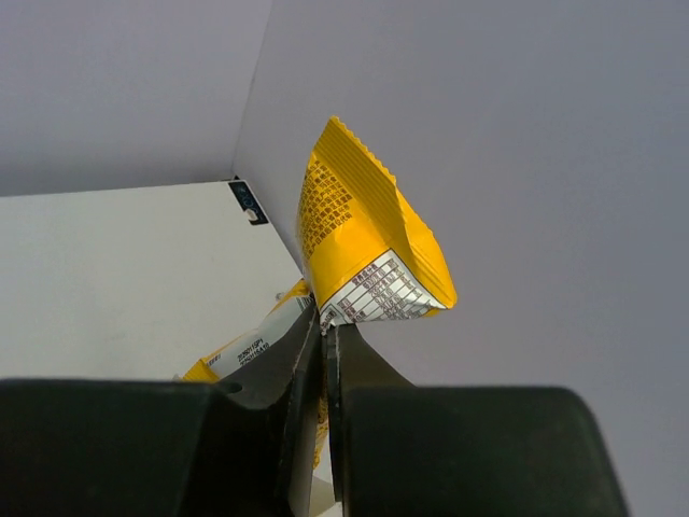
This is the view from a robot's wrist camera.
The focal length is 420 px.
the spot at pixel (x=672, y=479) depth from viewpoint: 0.335 meters
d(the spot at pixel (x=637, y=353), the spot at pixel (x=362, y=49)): 0.431 meters
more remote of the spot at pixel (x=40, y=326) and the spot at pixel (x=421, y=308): the spot at pixel (x=40, y=326)
